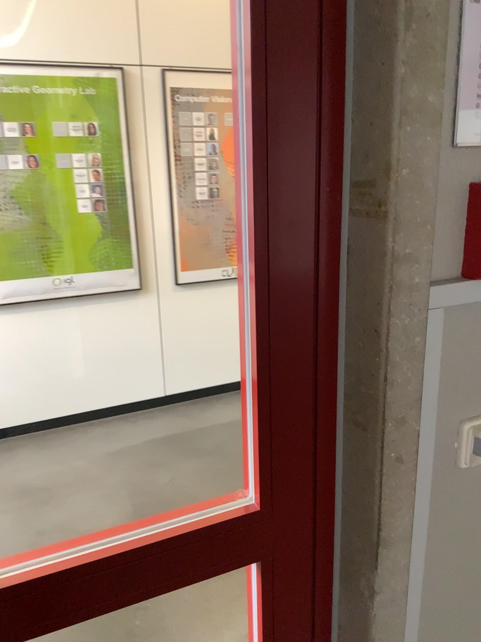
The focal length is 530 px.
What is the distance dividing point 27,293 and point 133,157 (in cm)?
102

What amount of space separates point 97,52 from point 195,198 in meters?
0.98

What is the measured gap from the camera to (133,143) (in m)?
3.17

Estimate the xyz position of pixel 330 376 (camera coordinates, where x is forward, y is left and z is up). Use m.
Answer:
(0.79, -0.14, -0.09)

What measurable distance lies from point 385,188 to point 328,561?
609 millimetres

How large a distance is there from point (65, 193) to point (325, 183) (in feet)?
8.82

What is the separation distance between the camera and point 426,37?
0.64m

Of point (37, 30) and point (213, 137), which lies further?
point (213, 137)

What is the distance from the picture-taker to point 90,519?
2.51m

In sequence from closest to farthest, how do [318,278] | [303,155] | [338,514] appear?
[303,155] < [318,278] < [338,514]

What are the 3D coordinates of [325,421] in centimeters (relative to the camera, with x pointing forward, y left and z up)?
(81, -13, -16)

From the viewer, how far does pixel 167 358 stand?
3635 millimetres

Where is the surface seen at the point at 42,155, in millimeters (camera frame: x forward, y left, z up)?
(2986, 1101, 886)

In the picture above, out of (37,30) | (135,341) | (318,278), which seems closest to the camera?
(318,278)

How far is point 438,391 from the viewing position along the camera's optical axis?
0.83 m

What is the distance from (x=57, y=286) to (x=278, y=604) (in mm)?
2674

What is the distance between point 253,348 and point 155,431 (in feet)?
9.17

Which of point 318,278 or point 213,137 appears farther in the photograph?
point 213,137

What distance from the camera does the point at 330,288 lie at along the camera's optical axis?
750 mm

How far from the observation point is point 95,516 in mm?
2535

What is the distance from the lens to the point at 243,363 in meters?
0.75

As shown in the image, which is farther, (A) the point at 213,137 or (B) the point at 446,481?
(A) the point at 213,137

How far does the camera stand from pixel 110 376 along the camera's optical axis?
11.5ft
